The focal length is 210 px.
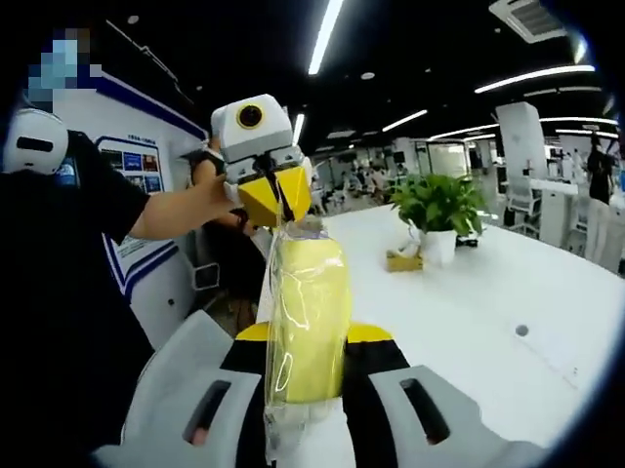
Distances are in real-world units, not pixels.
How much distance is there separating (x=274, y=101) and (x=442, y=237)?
643 millimetres

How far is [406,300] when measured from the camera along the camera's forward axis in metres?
0.506

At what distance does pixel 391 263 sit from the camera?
0.676m

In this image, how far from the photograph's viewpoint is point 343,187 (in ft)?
19.434

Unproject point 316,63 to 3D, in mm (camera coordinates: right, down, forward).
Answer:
(36, -2131, 2001)

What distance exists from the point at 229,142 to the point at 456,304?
588 mm

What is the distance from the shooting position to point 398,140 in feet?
16.753

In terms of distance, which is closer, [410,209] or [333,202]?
[410,209]

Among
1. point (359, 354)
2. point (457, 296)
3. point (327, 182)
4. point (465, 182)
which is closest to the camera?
point (359, 354)

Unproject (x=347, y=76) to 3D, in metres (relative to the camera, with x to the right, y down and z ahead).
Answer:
(0.557, -2.598, 2.736)

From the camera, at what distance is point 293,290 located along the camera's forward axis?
0.091 meters

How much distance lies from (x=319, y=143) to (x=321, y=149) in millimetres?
190

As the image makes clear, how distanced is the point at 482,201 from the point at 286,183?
0.698m

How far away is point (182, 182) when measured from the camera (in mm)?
2403

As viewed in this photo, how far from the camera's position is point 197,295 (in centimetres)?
237.1

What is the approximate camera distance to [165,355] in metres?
0.234

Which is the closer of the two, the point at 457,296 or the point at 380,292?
the point at 457,296
